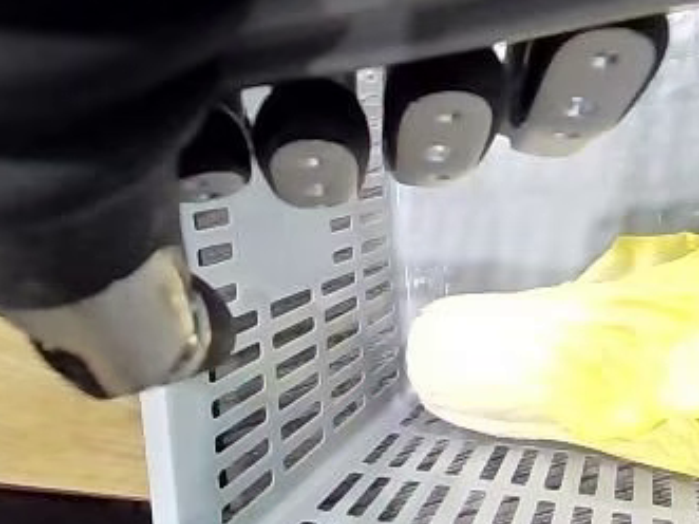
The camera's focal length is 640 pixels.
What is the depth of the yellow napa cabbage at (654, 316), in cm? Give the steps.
Actual span ≈ 10.4 cm
Endpoints: (623, 460), (673, 235)
Apparent span = sqrt((673 - 623)^2 + (460 - 235)^2) = 230 px
Distance = focal length * actual span / apparent span = 640 * 10.4 / 230 = 28.9 cm
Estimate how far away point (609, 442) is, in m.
0.280
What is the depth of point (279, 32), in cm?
6.7
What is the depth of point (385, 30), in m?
0.067
